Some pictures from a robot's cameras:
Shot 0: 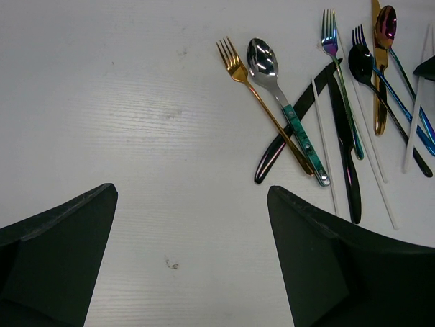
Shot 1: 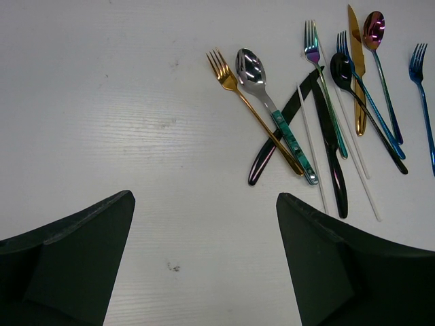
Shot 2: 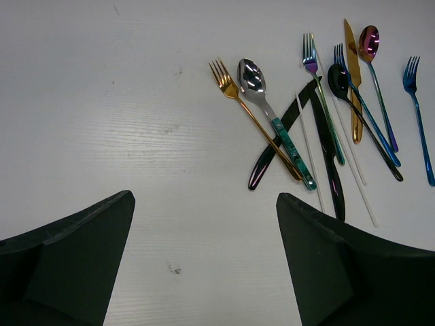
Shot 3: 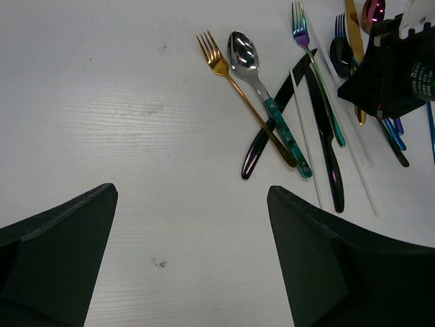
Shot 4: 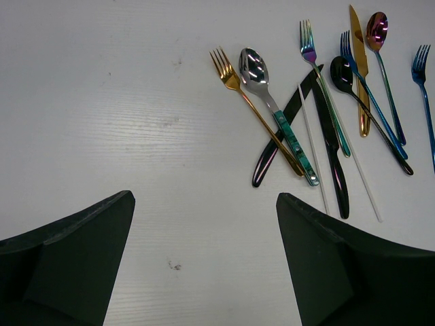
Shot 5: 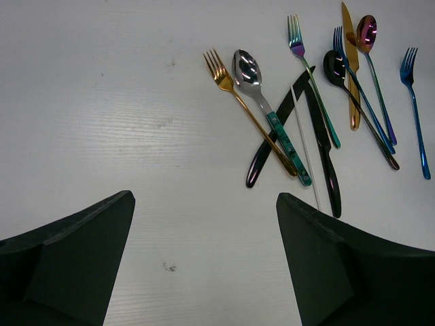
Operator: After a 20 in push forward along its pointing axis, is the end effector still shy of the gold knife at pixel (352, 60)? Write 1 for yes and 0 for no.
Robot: 0
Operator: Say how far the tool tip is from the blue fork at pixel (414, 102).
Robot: Straight-line range from the fingertips to the blue fork at pixel (414, 102): 17.7 in.
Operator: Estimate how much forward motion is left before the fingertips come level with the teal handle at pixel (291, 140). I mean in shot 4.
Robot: Ignoring sideways offset, the teal handle at pixel (291, 140) is ahead of the fingertips along the gripper's axis by 6.9 in.
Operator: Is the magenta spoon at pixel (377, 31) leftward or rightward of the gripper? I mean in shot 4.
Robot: To line up with the magenta spoon at pixel (377, 31), the gripper must shift right.
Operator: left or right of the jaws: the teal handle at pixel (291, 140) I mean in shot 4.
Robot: The side of the gripper that the teal handle at pixel (291, 140) is on is the right.
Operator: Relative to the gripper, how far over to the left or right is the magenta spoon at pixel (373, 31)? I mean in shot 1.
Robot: I need to move sideways to line up with the magenta spoon at pixel (373, 31), and the move is 9.7 in right.
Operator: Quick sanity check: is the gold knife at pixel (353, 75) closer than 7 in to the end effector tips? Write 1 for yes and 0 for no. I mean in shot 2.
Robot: 0
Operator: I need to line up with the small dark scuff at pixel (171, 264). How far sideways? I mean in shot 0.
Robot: Compared with the fingertips, the small dark scuff at pixel (171, 264) sits off to the side by 1.3 in left.
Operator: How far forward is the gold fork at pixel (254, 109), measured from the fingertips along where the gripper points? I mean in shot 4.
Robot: The approach-axis offset between the TCP and the gold fork at pixel (254, 109) is 8.5 in.
